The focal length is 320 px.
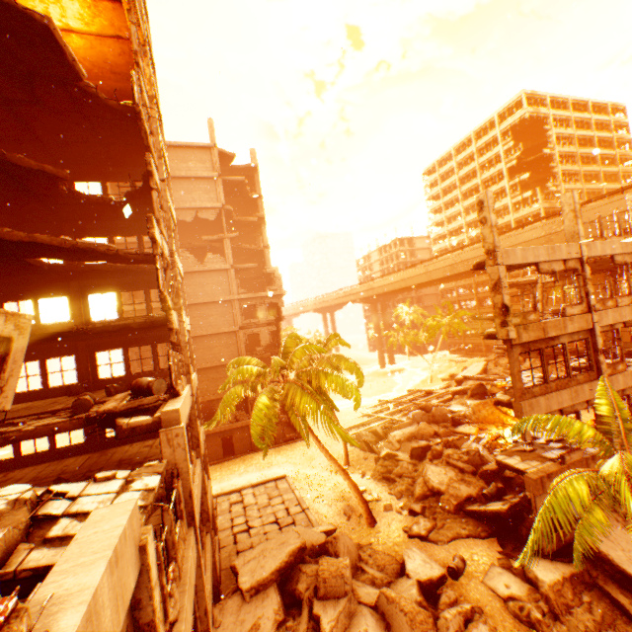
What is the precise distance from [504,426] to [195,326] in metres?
28.3

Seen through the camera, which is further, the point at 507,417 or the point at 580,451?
the point at 507,417

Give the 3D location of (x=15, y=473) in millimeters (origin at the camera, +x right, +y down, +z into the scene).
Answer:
(-13604, 7126, 14297)

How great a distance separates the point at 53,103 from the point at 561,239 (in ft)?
134

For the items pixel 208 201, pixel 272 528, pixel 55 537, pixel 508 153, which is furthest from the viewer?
pixel 508 153

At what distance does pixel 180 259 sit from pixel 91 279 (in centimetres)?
443

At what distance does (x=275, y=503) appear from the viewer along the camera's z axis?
20.5 metres

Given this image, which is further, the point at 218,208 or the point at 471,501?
the point at 218,208

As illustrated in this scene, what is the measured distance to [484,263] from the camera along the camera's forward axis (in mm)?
13391

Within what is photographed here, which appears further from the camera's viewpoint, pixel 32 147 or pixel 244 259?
pixel 244 259

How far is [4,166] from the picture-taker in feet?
35.9

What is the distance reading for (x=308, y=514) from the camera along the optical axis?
1862cm

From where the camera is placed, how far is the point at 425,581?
12.3 m

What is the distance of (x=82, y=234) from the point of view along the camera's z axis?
648 inches

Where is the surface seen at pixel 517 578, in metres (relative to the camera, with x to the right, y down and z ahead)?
(7.87, 10.22, 12.31)

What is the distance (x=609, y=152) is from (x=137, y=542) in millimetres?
79190

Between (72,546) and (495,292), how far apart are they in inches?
554

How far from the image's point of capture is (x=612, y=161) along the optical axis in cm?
5834

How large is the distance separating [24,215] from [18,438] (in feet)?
36.2

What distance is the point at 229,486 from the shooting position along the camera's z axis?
24.1 metres

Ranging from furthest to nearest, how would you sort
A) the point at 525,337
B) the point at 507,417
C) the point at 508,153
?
the point at 508,153 > the point at 507,417 > the point at 525,337

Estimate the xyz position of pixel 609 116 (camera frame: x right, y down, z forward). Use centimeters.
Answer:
(5105, -3475, 5491)

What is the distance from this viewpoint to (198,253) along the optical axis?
117 ft
